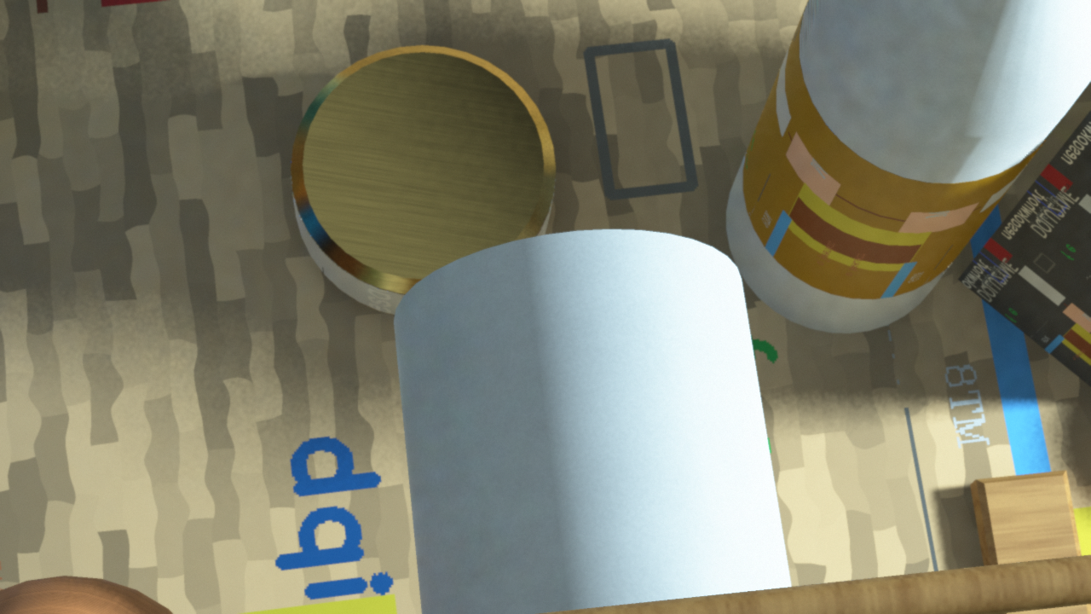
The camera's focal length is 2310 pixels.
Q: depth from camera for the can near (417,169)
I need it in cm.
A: approximately 74 cm
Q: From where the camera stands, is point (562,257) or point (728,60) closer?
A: point (562,257)
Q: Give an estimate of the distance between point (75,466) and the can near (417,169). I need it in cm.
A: approximately 14 cm
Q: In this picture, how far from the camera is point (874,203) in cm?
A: approximately 65 cm
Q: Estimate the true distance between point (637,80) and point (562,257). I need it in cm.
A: approximately 35 cm
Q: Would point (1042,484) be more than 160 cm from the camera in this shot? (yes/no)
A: no
